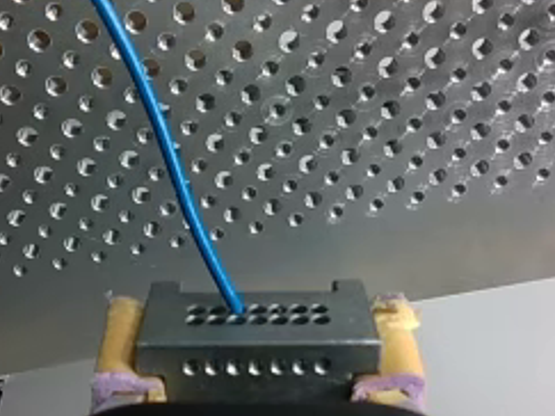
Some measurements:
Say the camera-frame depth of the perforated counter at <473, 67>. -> Around 30 centimeters.
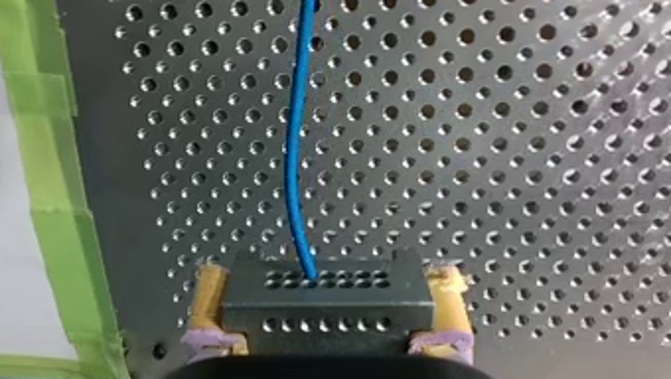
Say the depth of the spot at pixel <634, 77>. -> Around 31 centimeters.
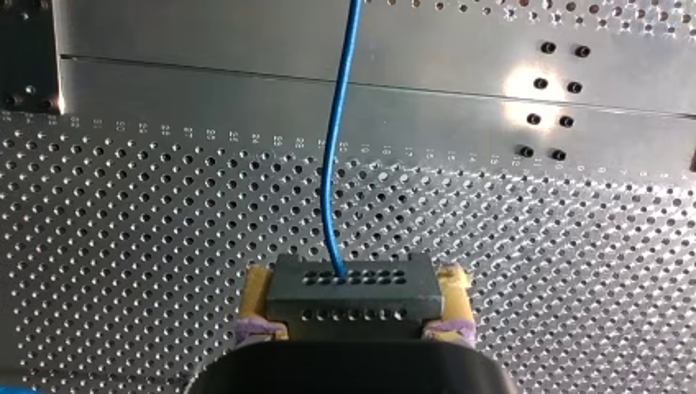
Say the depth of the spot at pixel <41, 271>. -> Around 50 centimeters.
